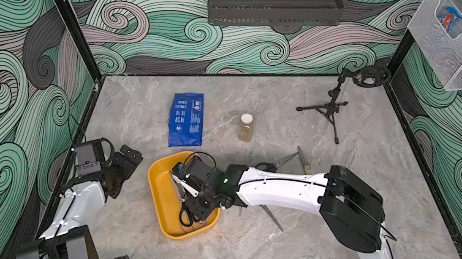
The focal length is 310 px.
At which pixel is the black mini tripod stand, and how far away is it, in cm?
(365, 76), 88.2 cm
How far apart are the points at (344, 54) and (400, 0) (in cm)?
26.8
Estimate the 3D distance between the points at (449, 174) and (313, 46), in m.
0.609
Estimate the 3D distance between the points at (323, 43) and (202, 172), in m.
0.754
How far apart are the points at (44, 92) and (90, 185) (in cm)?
48.8
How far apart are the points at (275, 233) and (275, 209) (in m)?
0.068
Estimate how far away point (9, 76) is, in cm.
78.7
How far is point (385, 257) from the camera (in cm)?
56.3
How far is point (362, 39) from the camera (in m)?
1.160
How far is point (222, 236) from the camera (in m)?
0.841
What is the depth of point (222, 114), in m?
1.115
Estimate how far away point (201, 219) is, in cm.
75.2
